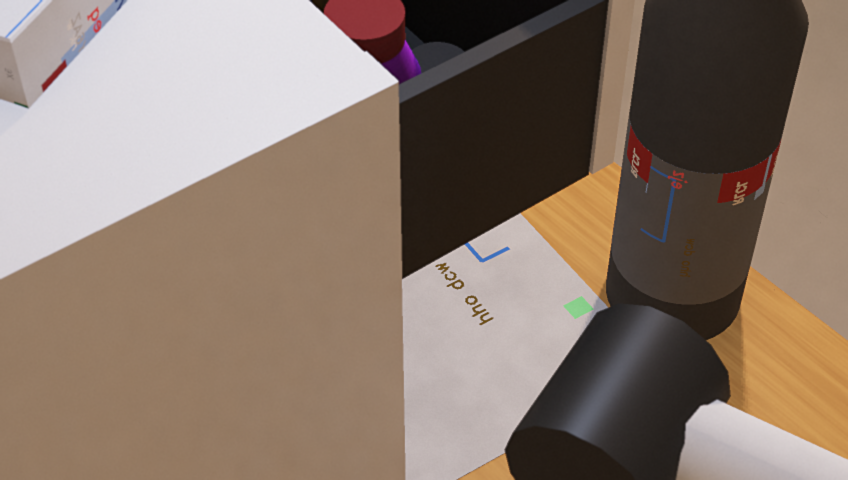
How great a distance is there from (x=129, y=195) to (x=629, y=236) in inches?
20.17

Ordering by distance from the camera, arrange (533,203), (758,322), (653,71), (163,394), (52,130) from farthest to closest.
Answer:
(758,322), (653,71), (533,203), (163,394), (52,130)

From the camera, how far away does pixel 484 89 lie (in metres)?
0.561

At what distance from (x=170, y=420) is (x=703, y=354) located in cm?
18.2

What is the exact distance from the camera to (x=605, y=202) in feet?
3.410

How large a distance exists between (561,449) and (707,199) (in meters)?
0.413

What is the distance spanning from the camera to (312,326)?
1.757ft

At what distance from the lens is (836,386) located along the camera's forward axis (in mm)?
935

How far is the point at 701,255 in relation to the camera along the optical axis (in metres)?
0.892

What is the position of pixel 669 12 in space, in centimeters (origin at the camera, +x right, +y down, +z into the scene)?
(12.9, -11.9, 79.2)

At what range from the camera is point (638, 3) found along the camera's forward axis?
228.3 cm

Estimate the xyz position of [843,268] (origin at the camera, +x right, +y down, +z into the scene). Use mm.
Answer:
(537, 36, 1931)

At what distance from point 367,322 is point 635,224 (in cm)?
37.7

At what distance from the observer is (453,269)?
0.998 metres

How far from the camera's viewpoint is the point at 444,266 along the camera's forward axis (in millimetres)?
1000

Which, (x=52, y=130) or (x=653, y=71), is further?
(x=653, y=71)

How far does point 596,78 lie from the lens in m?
0.602

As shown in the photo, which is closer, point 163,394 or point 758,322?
point 163,394

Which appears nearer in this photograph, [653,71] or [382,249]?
[382,249]

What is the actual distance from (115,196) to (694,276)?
1.728 feet

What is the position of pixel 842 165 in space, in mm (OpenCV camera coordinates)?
(570, -101, 2054)

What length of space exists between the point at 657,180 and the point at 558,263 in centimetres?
15.6

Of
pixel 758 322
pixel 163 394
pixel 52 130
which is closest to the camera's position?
pixel 52 130
